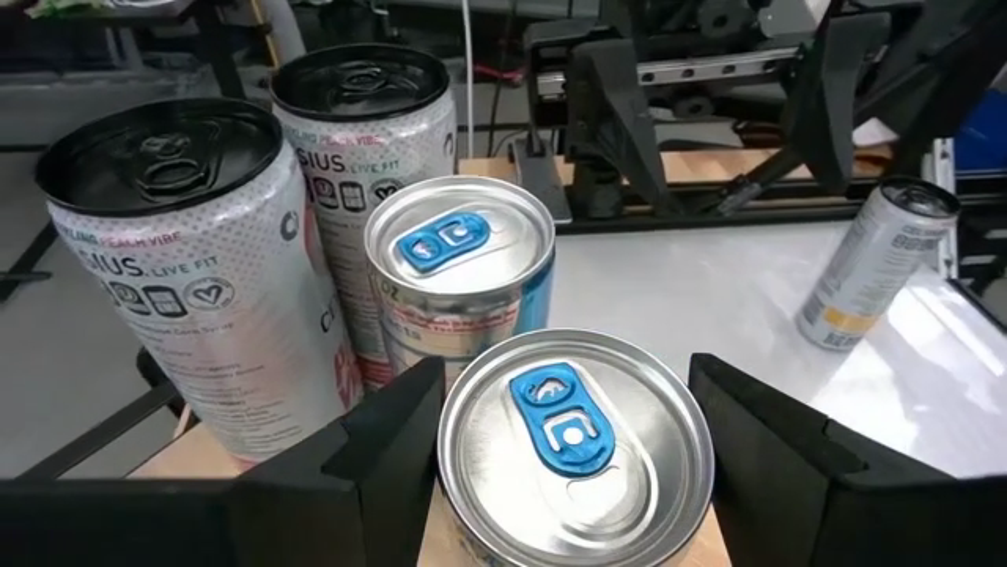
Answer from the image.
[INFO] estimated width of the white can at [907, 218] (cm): 6
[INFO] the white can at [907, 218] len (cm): 16
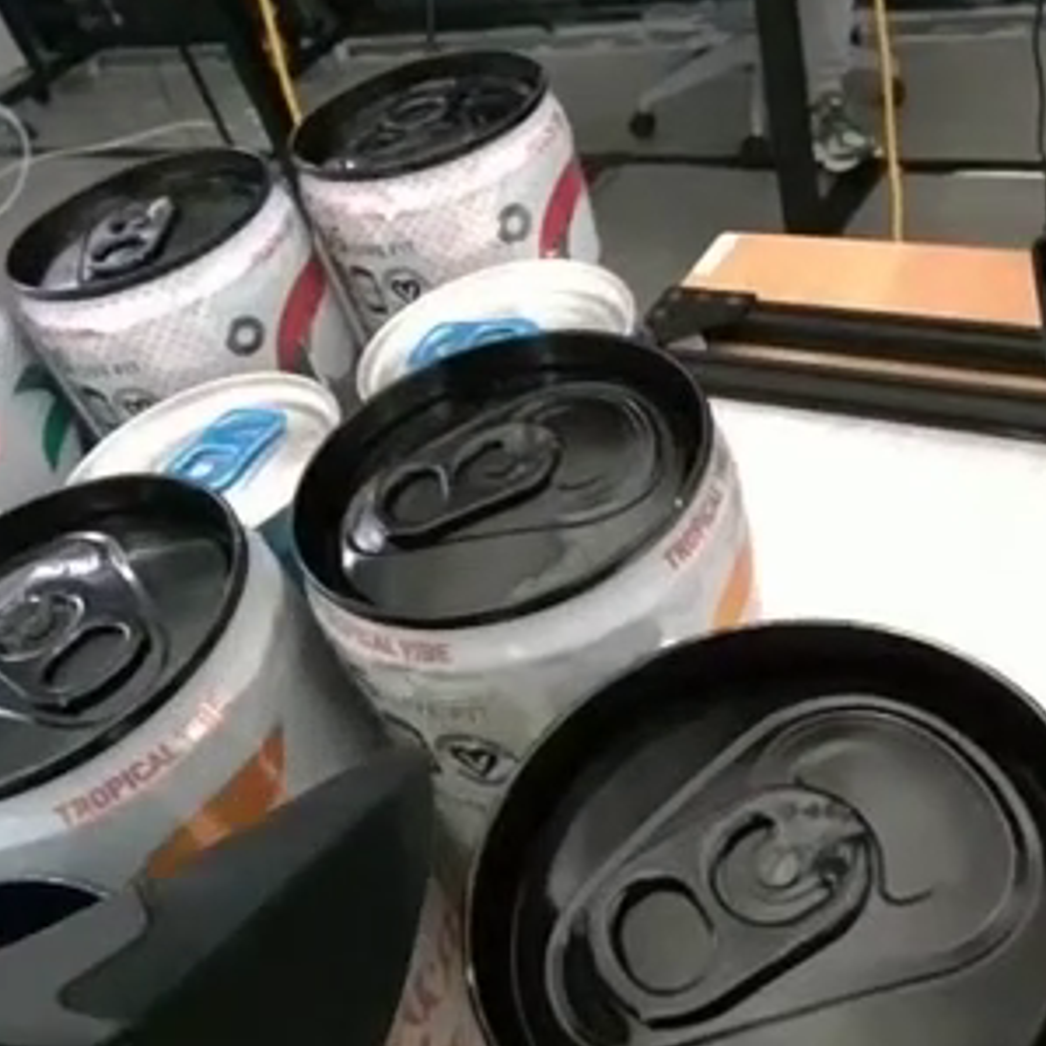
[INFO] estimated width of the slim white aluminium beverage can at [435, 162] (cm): 5
